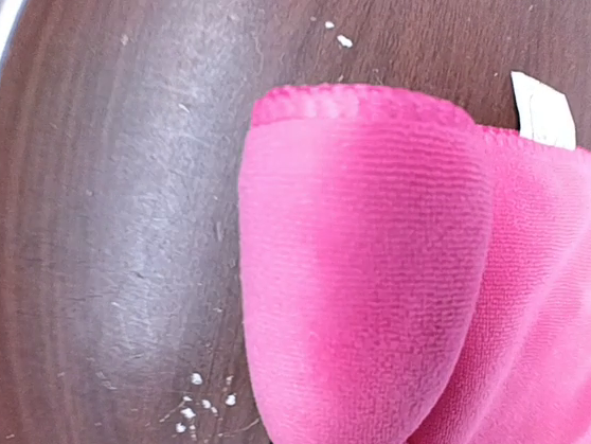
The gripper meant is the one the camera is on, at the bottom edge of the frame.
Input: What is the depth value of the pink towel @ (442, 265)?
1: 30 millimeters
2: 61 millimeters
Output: 2
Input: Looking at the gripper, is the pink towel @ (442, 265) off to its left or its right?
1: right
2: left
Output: 1
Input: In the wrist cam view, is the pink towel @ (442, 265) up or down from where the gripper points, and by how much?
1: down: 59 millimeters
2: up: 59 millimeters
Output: 2
